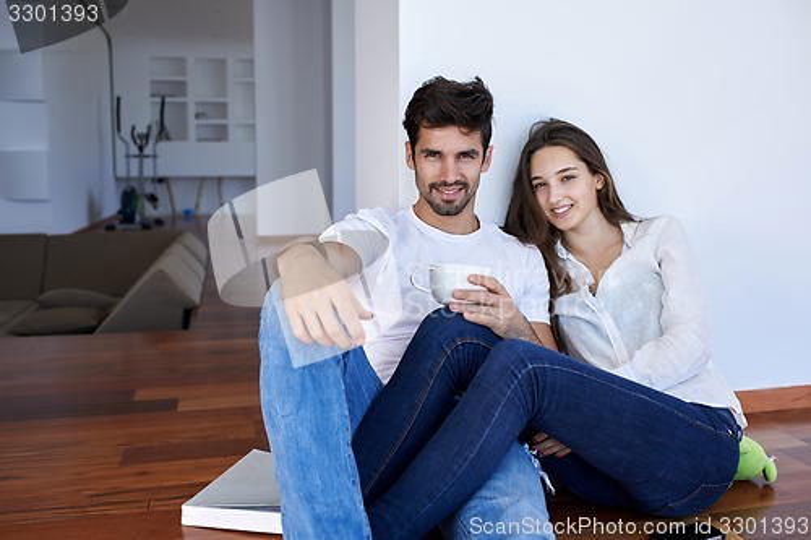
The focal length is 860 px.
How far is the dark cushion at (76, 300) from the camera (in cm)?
432.0
